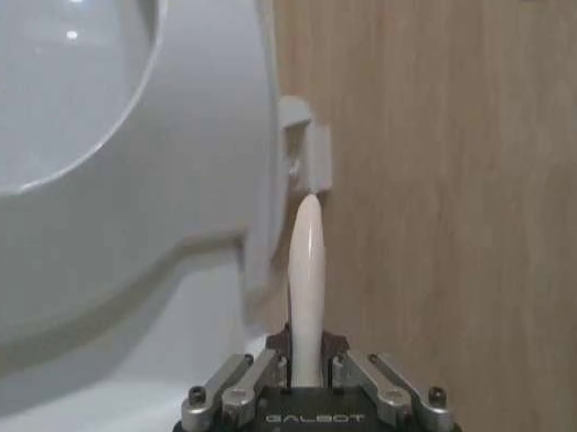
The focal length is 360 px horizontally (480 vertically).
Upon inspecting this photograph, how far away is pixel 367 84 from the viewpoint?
587 mm

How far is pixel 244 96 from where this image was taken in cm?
27.9

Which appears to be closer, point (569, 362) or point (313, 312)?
point (313, 312)

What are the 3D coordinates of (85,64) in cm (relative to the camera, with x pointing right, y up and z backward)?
(-15.6, 8.7, -27.7)

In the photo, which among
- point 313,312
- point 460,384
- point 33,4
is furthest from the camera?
point 460,384

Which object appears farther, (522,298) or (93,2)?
(522,298)

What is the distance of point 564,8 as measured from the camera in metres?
0.410

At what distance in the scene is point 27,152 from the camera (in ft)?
0.807

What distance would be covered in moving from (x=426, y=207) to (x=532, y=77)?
0.172 meters

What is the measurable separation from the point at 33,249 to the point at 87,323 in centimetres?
5.6

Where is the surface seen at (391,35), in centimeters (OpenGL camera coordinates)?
(15.4, 20.4, -54.8)

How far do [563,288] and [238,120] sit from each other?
0.411m

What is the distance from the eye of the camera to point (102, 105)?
0.279 metres

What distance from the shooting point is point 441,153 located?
19.33 inches

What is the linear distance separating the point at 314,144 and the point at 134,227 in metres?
0.441

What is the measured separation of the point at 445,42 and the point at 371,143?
0.507ft

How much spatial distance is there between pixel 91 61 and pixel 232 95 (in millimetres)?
112

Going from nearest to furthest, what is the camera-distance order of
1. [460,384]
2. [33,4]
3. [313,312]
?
[313,312]
[33,4]
[460,384]

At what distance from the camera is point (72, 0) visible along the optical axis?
279 millimetres

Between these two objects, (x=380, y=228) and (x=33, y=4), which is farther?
(x=380, y=228)

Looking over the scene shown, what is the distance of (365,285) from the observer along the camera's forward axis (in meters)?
0.614

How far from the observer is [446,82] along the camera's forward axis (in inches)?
19.05

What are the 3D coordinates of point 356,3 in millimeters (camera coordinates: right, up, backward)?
(111, 262, -599)
